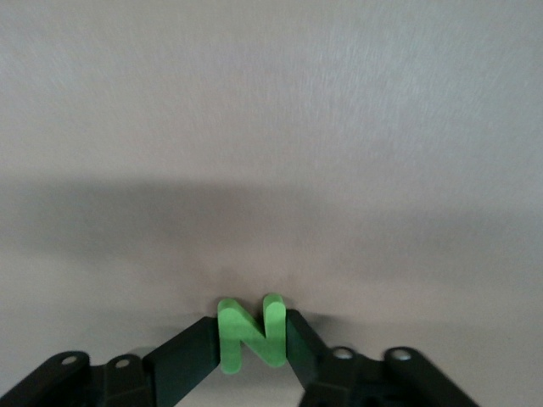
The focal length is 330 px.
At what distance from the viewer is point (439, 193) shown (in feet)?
0.460

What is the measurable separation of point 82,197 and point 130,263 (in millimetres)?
34

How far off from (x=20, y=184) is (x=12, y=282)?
4.4 centimetres

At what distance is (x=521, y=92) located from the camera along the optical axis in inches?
5.28

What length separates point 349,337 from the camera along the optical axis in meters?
0.150

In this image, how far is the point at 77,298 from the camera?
0.471 ft

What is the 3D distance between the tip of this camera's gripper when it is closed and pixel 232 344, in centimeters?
2.5

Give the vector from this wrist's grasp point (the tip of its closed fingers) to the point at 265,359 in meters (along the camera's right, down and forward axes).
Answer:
(0.007, 0.007, -0.023)

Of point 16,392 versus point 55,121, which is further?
point 55,121

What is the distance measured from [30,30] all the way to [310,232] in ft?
0.442

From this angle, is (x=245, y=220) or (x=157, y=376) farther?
(x=245, y=220)

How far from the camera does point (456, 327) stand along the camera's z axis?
5.94 inches

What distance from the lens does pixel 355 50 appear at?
5.08 inches

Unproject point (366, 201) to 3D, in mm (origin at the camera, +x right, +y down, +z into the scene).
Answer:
(40, -1, 140)

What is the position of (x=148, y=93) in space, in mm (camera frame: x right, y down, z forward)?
(-50, -44, 130)

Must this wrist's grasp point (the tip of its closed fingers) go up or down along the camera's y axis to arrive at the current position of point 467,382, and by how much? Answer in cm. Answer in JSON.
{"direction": "down", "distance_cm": 2.6}

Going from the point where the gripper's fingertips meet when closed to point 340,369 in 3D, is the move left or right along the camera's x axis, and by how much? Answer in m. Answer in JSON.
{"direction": "right", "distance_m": 0.032}

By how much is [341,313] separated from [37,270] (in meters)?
0.135

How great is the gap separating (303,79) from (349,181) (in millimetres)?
46

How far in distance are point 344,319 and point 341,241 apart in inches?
1.45

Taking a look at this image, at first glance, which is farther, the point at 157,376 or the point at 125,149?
the point at 125,149

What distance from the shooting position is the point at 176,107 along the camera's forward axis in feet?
0.430

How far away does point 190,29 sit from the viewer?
0.126 m

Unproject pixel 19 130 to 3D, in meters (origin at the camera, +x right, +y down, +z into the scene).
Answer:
(-0.102, -0.030, 0.130)

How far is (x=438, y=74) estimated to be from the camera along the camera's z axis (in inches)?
5.19
